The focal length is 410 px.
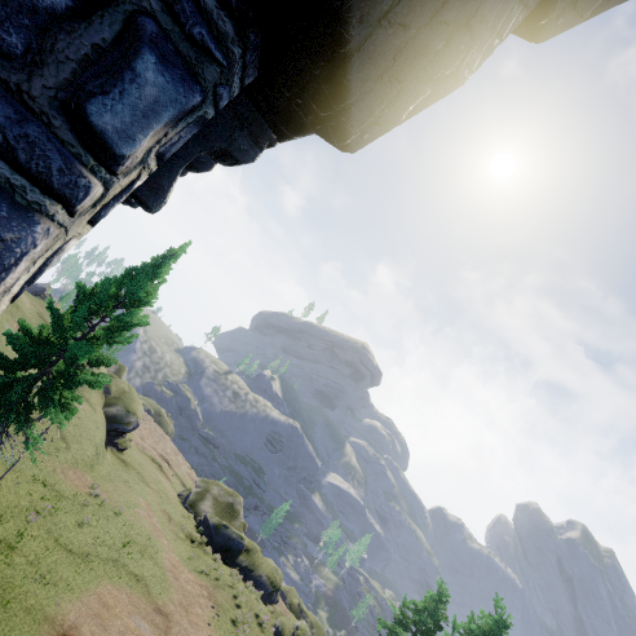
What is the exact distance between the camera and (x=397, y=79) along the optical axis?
5.37 feet

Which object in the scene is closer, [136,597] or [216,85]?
[216,85]

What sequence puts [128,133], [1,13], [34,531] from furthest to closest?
[34,531]
[128,133]
[1,13]

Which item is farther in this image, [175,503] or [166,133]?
[175,503]

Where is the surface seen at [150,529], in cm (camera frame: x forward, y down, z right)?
(3623, 1775, -1422)

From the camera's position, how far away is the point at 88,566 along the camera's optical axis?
24.1 meters

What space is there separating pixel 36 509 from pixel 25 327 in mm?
13591

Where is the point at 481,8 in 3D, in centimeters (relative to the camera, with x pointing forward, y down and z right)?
(156, -123, 65)

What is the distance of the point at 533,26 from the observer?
7.18ft

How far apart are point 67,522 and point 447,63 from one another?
3173cm

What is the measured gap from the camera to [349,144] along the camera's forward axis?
6.06 ft

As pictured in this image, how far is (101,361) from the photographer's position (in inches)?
731

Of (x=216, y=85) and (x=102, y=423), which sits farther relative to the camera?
(x=102, y=423)

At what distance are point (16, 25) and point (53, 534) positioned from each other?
96.0 ft

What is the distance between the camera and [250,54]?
1.67 metres

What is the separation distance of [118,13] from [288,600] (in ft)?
247

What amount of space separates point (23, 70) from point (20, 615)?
77.3ft

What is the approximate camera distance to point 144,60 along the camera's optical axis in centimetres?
138

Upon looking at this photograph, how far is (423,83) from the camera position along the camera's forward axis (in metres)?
1.76

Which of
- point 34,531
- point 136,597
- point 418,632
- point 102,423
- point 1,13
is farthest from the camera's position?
point 102,423

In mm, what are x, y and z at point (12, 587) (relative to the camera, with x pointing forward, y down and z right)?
(18228, 11329, -12972)

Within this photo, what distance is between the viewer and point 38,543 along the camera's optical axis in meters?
22.0

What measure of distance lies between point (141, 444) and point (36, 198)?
7034cm
